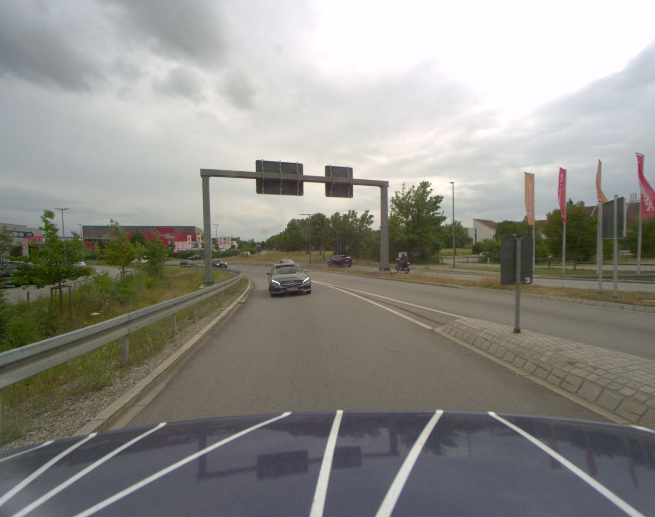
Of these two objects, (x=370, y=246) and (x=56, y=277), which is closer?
(x=56, y=277)

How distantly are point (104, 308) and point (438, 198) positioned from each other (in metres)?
33.5

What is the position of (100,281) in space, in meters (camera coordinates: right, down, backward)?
(-16.35, 1.68, -22.15)

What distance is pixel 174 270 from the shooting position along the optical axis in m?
53.5

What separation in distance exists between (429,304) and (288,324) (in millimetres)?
4671

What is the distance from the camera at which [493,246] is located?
40052 mm

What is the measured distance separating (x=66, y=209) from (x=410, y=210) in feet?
141

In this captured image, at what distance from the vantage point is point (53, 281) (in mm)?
16269

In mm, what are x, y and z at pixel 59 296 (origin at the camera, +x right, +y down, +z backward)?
(-16074, 2291, -18541)

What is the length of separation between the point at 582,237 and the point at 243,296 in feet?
150

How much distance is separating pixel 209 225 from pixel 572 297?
1698 centimetres

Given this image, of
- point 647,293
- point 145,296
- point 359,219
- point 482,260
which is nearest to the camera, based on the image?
point 647,293

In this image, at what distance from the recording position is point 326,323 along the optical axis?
7698 mm

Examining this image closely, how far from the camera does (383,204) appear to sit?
2054 cm

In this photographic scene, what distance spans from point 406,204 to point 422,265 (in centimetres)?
796

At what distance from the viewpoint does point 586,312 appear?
23.9ft

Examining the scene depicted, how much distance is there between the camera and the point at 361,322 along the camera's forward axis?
7.57 m

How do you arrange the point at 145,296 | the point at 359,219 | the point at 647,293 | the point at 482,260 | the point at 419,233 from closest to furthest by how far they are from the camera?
the point at 647,293
the point at 145,296
the point at 419,233
the point at 482,260
the point at 359,219

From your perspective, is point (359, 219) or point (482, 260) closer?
point (482, 260)

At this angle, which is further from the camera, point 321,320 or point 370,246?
point 370,246

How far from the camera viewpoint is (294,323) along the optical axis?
26.0 ft

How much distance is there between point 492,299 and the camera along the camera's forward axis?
31.7ft

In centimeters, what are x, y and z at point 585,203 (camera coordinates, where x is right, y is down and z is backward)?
(3610, -761, -3972)
